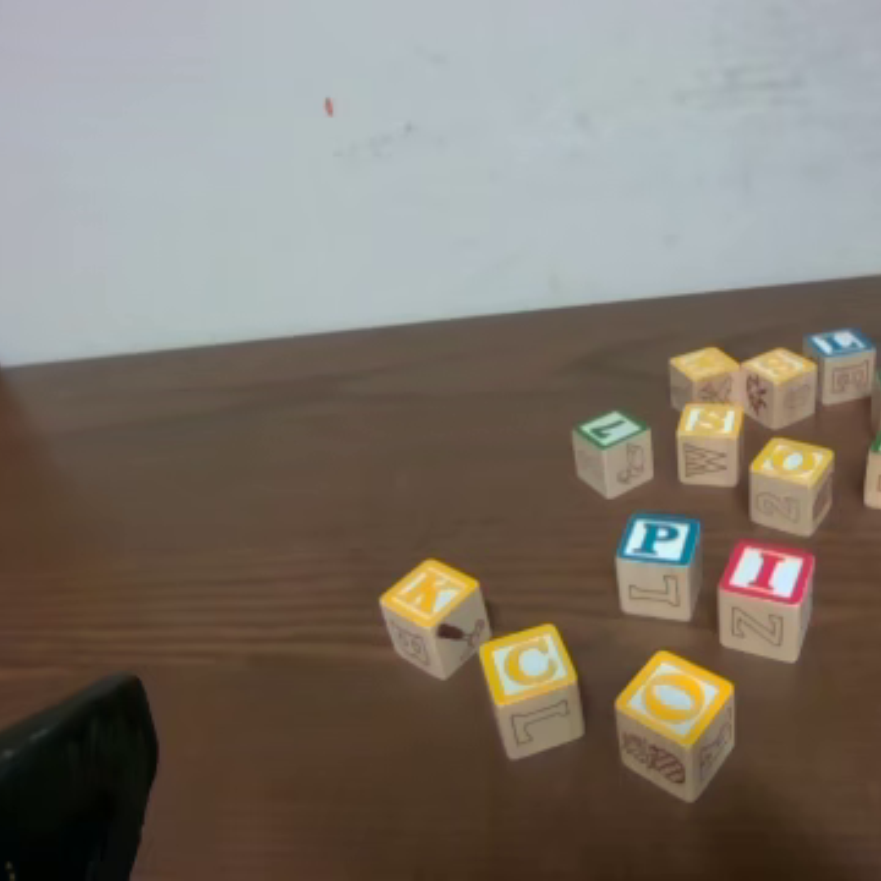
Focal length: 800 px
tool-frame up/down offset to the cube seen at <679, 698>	11.6 centimeters down
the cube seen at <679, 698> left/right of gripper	Right
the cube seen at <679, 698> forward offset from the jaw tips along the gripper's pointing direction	12.4 centimeters
